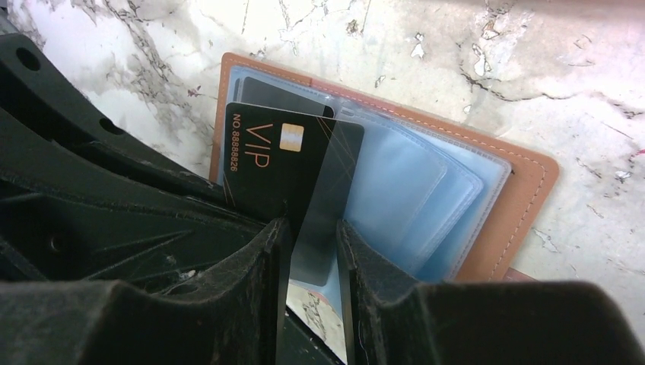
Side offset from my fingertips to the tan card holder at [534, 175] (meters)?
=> right 0.073 m
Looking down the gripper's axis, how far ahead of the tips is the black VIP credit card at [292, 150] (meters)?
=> 0.016 m
